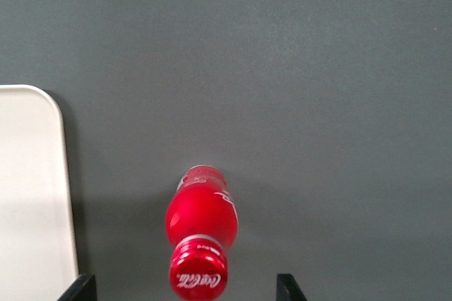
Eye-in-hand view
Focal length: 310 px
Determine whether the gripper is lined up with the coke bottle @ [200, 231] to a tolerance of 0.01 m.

No.

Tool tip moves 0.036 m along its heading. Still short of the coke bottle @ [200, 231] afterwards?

No.

